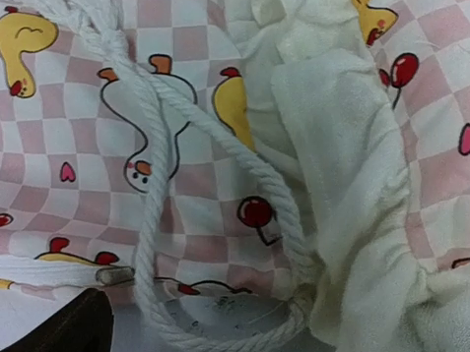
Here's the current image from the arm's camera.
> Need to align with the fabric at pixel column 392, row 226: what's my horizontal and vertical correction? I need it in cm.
3.9 right, then 2.9 up
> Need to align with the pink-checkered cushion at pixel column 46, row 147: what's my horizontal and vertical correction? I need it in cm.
9.3 left, then 2.5 up
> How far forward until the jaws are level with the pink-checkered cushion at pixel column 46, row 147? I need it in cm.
6.0
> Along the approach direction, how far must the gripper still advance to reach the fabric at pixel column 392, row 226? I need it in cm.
0.5
